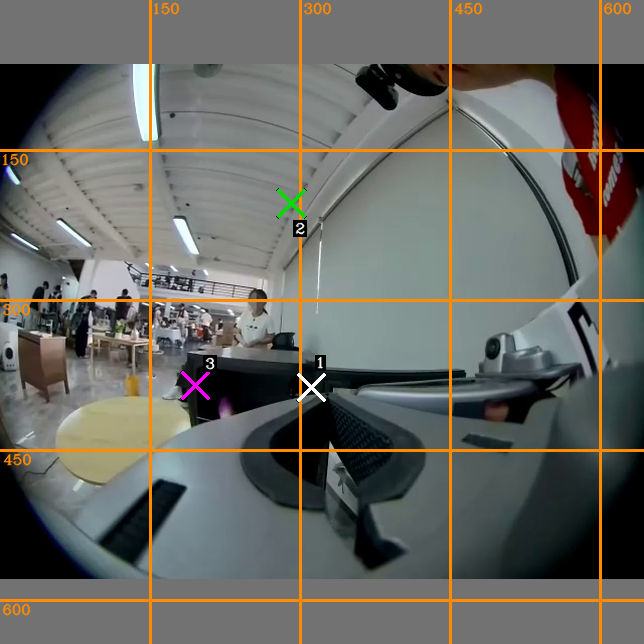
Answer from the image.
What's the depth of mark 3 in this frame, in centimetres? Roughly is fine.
Approx. 33 cm.
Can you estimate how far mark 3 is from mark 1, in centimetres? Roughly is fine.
Approx. 32 cm.
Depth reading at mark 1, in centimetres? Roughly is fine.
Approx. 37 cm.
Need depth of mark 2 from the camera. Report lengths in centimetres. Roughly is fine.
Approx. 179 cm.
